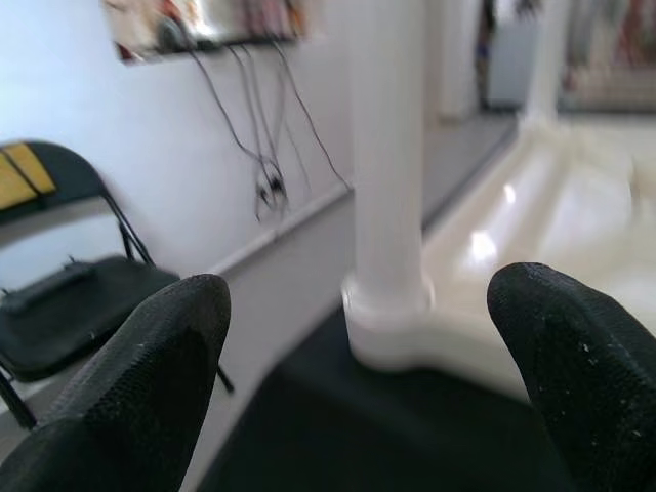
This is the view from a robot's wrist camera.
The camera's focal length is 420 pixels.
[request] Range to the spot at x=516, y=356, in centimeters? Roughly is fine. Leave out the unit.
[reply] 9
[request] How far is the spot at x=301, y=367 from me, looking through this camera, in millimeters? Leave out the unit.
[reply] 256
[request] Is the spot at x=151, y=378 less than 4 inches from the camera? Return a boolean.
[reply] True
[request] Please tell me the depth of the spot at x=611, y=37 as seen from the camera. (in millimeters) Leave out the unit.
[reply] 992
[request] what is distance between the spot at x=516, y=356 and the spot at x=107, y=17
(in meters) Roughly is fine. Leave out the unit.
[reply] 1.29
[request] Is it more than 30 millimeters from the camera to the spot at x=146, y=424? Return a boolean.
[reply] True
